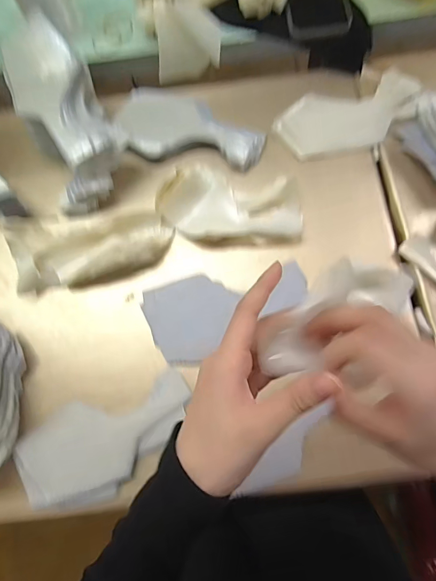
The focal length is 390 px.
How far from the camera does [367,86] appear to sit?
525mm

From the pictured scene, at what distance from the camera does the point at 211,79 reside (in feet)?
1.790

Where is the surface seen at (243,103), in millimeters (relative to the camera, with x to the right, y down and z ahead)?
(37, -268, 562)

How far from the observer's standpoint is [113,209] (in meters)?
0.512

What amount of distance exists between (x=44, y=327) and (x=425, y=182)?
1.602 feet

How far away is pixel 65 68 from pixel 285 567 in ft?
2.121

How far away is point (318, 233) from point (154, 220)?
0.203 m

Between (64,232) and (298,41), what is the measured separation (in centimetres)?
39.7

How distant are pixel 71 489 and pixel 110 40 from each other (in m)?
0.566

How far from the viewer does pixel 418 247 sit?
1.488 ft

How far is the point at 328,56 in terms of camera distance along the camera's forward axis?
0.526 meters

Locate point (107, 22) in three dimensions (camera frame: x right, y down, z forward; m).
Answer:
(-0.155, -0.376, 0.550)

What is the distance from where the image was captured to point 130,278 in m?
0.474

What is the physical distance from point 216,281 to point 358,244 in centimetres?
18.0

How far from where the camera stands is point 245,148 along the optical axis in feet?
1.610

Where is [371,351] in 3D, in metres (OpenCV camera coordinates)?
(0.091, 0.036, 0.233)

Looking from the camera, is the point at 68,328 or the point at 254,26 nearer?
the point at 68,328

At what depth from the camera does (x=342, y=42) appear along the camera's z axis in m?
0.515

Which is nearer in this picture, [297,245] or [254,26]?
[297,245]

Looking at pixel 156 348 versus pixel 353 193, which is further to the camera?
pixel 353 193

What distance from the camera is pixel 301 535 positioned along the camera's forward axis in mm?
489
